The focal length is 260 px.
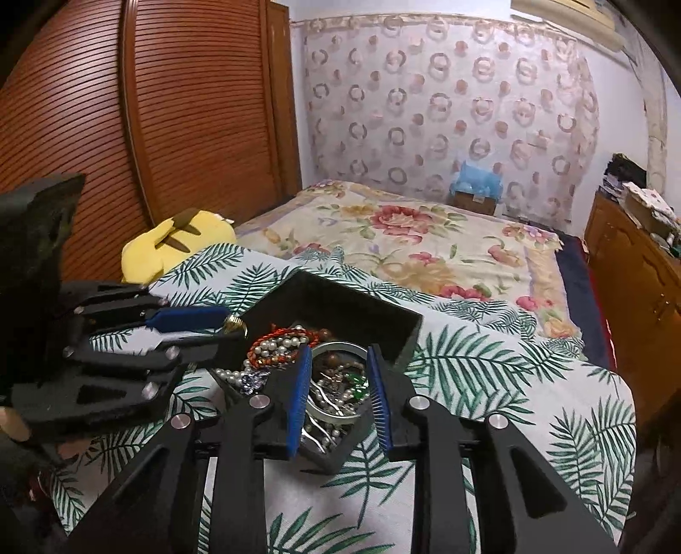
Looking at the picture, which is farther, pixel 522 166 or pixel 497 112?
pixel 522 166

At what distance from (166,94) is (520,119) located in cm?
200.4

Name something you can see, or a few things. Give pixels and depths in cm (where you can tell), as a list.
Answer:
- green bangle [336,374]
- beads [272,344]: 22.3 cm

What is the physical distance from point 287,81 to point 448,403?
7.464ft

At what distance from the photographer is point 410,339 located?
0.176 m

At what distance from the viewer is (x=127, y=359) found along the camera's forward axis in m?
0.090

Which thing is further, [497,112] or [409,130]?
[409,130]

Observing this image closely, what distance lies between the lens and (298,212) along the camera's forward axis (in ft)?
3.624

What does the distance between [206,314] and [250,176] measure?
113.9 cm

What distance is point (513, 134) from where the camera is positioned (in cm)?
129.1

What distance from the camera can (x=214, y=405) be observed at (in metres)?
0.198

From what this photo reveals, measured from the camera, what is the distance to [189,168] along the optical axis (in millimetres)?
798

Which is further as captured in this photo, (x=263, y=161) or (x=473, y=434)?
(x=263, y=161)

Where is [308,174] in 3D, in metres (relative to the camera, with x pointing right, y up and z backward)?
(-0.280, 1.033, -2.239)

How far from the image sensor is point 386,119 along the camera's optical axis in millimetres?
1664

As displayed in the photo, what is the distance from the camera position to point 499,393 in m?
0.187

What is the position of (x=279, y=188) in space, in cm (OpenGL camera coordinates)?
(-31.9, 53.1, -131.2)

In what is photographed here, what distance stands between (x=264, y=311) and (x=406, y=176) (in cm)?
196.0
